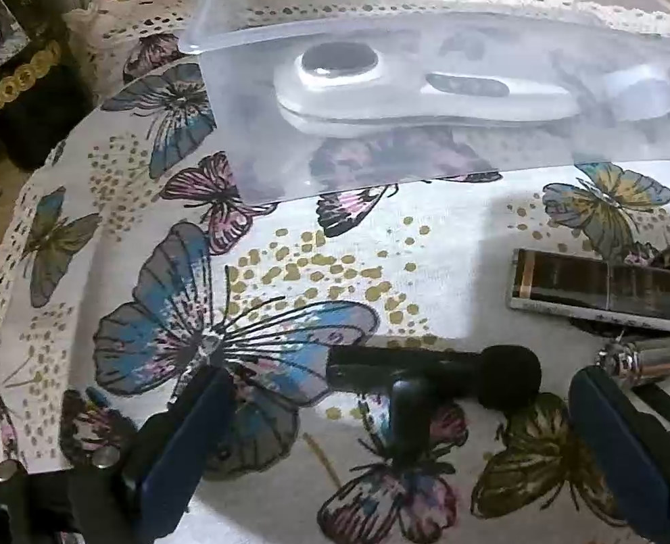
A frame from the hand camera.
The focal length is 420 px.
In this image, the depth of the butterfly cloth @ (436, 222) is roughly 6.0 in.
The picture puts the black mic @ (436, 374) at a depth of 4.2 in.
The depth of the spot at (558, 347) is 4.8 in.
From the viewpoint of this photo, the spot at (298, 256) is 5.8 in away.
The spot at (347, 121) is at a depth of 5.3 in.
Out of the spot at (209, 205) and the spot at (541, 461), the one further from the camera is the spot at (209, 205).
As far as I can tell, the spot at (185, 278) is 5.7 in from the camera.
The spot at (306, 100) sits 4.9 in from the camera.
